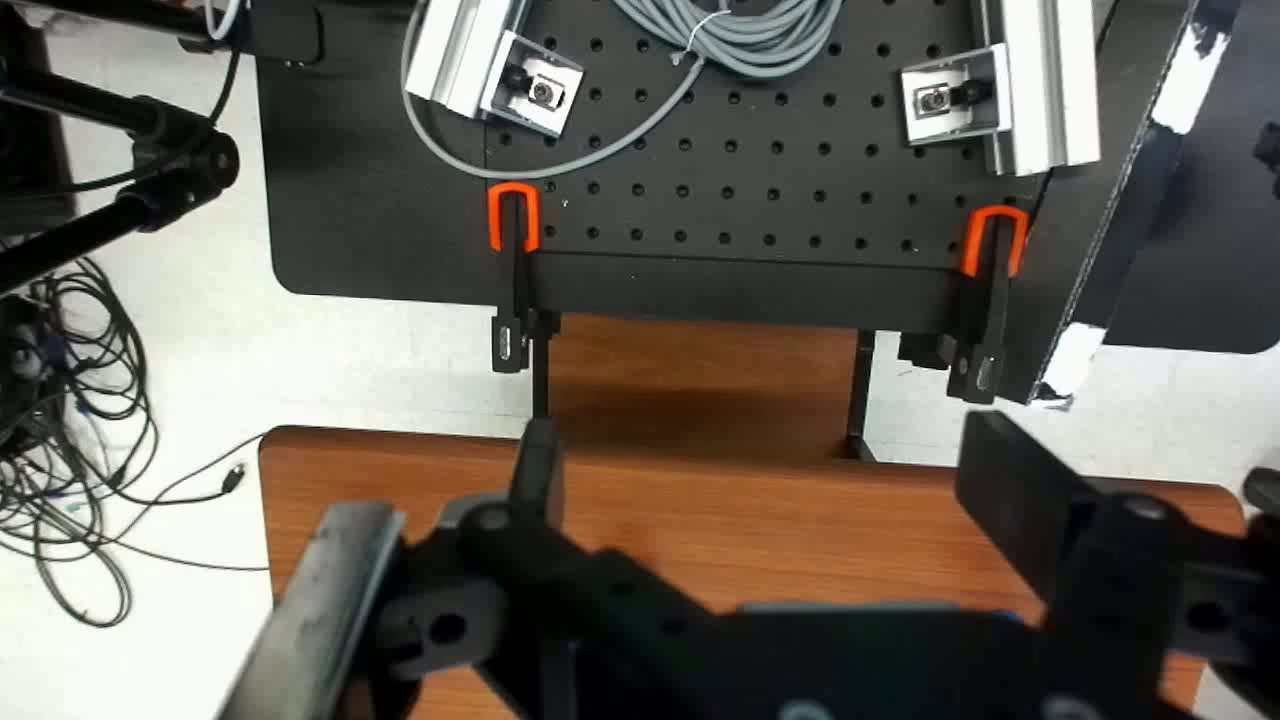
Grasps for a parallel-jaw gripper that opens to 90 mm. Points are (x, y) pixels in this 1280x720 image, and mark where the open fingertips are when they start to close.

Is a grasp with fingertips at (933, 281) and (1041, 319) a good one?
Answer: Yes

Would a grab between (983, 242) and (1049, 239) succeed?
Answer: No

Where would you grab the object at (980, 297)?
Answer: [[949, 301], [1018, 309]]

